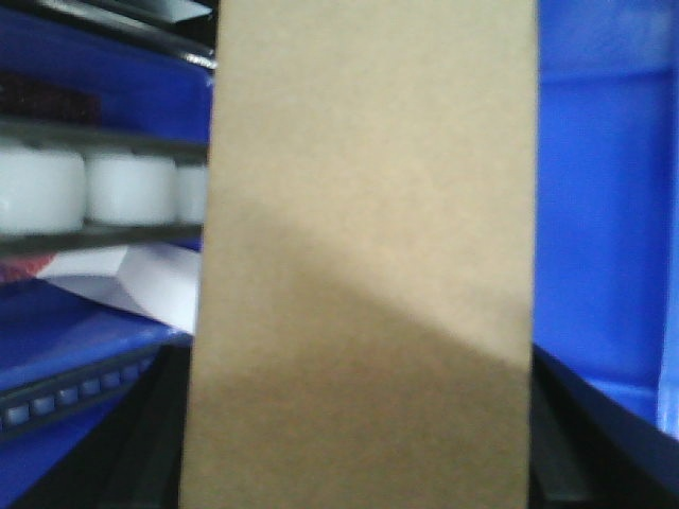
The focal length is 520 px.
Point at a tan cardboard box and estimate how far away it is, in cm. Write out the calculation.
Location: (364, 339)
Edge pixels: (206, 250), (531, 258)
Apparent size = sqrt((531 - 206)^2 + (258 - 250)^2) = 325 px
Physical size: about 4.9 cm
Distance from the camera = focal length * physical size / apparent size = 520 * 4.9 / 325 = 7.8 cm
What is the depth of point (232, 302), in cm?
8.0
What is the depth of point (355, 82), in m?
0.08
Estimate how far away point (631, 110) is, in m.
0.21
